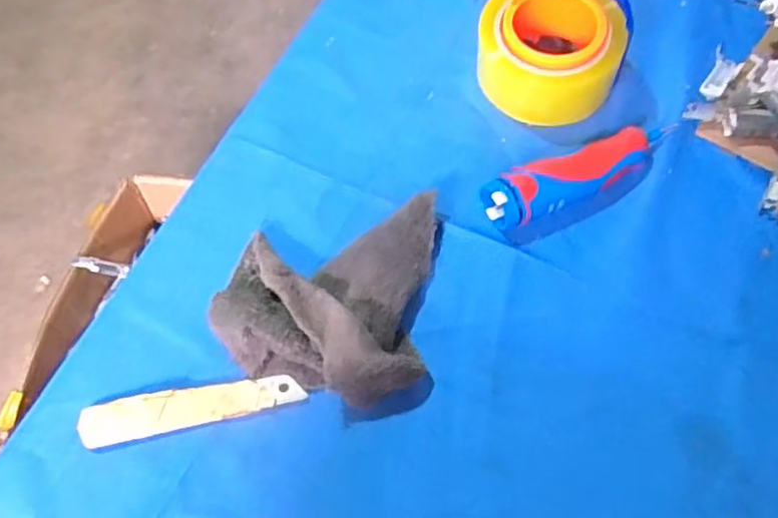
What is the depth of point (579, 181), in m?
0.439
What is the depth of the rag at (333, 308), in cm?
39.2
